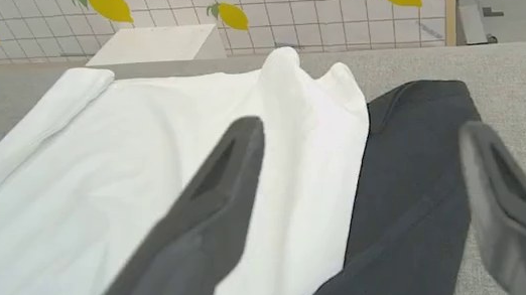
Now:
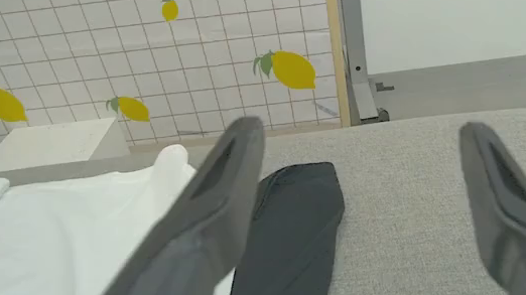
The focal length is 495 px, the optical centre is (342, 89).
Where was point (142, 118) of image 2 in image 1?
[241, 26]
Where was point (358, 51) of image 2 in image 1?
out of view
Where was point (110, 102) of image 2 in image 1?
[210, 8]
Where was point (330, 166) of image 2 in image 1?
[461, 86]
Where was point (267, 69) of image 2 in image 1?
out of view
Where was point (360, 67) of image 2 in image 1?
out of view
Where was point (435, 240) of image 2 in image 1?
out of view
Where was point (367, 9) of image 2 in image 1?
out of view
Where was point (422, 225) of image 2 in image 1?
out of view
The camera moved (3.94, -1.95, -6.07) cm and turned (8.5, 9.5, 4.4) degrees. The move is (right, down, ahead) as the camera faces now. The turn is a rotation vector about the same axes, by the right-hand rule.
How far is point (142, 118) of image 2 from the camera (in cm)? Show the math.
Same point in image 1: (241, 26)
Lens distortion: small
With the camera's turn undone = (241, 26) rotated by (-8.5, -9.5, -4.4) degrees = (151, 110)
Parallax in x = 151 - 142 = 9 px, too small to triangulate
Depth by eye ~ 103.4 cm
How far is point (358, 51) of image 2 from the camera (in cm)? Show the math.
Same point in image 1: out of view, so can't triangulate
Depth by eye ~ 112.9 cm
